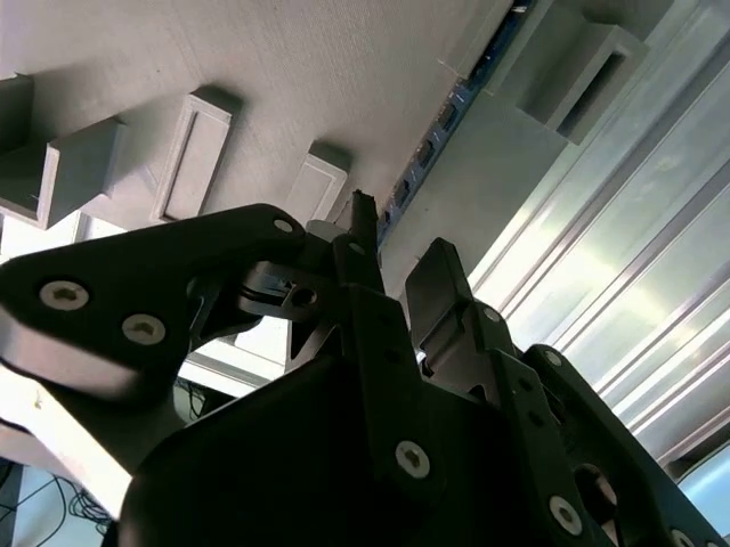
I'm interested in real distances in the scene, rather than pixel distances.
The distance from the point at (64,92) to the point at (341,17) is eleven centimetres.
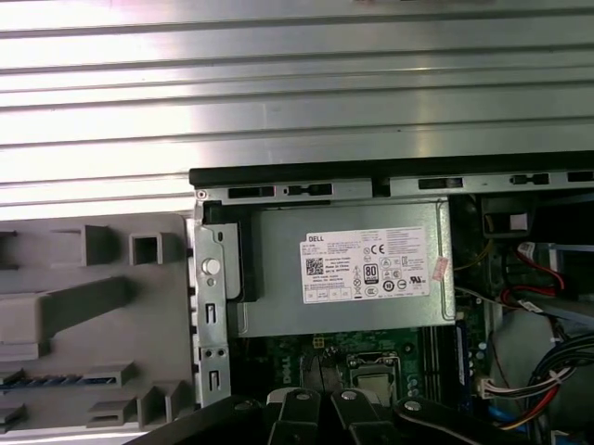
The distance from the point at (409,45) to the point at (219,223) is thirty-one centimetres.
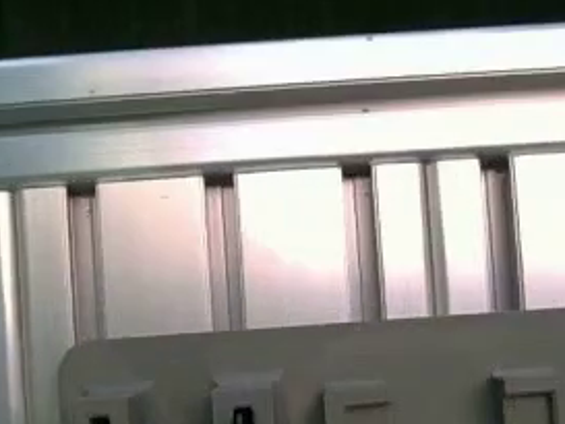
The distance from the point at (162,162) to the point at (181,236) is two centimetres.
